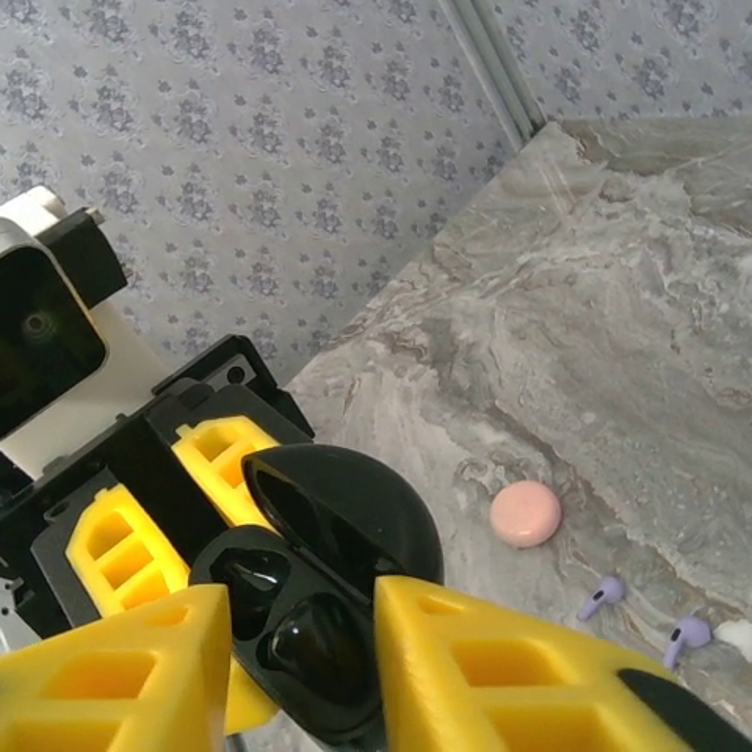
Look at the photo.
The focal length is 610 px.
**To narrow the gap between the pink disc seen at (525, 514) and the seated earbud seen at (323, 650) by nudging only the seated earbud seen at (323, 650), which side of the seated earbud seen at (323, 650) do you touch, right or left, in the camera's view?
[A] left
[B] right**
[A]

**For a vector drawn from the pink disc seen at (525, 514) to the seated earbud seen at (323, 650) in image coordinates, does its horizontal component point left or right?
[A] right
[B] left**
[B]

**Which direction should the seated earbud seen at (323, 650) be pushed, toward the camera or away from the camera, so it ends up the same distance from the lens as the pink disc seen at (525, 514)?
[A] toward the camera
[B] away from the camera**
[B]

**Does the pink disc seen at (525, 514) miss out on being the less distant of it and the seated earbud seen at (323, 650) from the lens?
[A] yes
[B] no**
[A]

